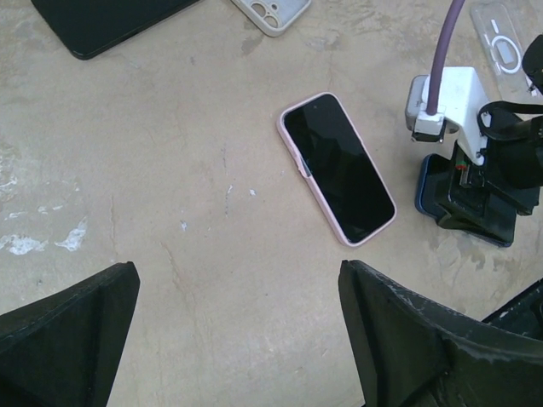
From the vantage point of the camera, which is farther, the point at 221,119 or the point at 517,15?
the point at 517,15

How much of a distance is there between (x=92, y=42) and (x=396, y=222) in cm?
34.1

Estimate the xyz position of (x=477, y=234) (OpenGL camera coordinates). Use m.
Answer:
(0.224, -0.034, -0.404)

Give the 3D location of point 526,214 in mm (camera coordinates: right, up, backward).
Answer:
(230, -10, -336)

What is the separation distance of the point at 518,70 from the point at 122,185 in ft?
1.750

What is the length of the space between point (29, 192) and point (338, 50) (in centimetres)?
33.4

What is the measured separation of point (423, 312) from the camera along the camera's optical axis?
0.090 metres

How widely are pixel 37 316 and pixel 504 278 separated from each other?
493 millimetres

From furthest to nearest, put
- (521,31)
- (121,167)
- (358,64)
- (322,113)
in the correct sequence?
(521,31)
(358,64)
(322,113)
(121,167)

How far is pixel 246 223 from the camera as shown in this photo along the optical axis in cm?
33.8

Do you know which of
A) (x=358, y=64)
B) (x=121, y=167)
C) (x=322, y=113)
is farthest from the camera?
(x=358, y=64)

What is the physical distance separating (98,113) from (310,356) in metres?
0.288

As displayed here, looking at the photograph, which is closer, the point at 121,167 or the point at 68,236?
the point at 68,236

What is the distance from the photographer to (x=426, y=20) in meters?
0.463

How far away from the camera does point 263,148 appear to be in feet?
1.167

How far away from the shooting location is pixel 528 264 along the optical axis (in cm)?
46.1

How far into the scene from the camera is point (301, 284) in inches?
13.71

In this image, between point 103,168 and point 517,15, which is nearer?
point 103,168

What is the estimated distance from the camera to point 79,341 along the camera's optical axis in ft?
0.315

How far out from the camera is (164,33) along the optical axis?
33.8cm

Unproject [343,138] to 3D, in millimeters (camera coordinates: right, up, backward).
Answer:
(72, 66, -375)

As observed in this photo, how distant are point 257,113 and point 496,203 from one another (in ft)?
0.778

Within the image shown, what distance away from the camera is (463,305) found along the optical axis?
415 millimetres
